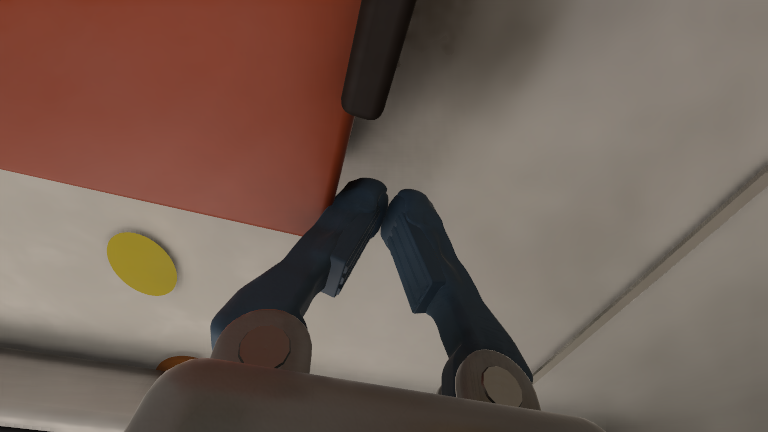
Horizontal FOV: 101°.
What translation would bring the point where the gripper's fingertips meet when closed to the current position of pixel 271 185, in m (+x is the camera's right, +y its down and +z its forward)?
(-0.034, -0.005, -0.027)

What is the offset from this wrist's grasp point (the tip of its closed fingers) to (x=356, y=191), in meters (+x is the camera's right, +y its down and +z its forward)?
(-0.009, -0.004, -0.017)

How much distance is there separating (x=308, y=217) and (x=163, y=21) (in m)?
0.059

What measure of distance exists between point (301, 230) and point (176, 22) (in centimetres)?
6.2

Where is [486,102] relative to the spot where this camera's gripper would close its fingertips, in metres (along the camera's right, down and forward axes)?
(0.043, -0.045, 0.014)

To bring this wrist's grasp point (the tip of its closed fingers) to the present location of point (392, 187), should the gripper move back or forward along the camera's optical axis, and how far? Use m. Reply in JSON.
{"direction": "forward", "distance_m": 0.042}

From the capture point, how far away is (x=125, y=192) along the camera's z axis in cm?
9.9

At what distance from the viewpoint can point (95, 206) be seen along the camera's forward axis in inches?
6.94

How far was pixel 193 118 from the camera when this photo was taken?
0.084 meters

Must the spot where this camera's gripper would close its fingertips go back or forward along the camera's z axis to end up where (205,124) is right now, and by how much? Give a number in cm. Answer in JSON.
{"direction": "back", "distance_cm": 3.8}

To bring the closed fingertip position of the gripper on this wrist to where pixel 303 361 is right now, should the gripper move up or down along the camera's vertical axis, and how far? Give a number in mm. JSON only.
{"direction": "down", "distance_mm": 32}

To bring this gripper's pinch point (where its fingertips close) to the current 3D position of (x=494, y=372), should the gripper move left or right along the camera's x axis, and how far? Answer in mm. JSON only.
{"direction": "right", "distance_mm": 24}

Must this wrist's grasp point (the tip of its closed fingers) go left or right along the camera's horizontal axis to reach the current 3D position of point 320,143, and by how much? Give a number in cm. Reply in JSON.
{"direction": "left", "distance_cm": 1.8}

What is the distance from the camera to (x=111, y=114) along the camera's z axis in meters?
0.083

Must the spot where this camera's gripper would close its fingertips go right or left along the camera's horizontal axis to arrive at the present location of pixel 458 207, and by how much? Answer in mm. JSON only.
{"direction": "right", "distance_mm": 40}

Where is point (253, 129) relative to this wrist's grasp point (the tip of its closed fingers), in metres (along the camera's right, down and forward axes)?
(-0.035, -0.019, -0.038)

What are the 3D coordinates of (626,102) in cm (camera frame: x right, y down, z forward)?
(10.3, -4.8, 13.6)

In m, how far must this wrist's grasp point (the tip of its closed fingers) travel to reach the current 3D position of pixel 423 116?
0.047

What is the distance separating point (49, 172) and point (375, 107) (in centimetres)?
10.0

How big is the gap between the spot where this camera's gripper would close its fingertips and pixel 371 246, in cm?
7.2
